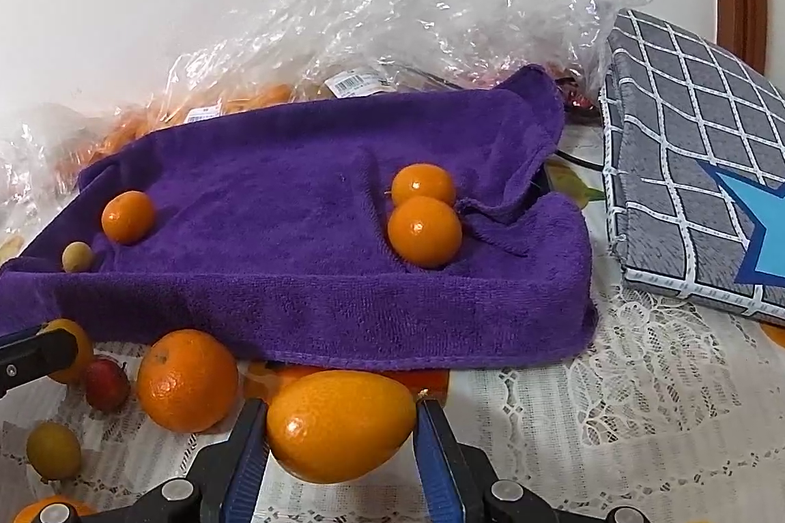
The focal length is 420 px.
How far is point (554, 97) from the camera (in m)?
0.240
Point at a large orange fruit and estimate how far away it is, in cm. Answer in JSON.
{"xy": [340, 425], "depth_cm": 10.2}
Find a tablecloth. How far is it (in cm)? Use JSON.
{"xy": [641, 453], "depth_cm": 11.1}
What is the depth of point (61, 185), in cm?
36.1
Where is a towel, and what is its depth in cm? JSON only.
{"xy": [306, 249], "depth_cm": 21.9}
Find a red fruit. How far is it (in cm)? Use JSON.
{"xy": [106, 384], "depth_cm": 16.4}
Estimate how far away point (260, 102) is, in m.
0.357
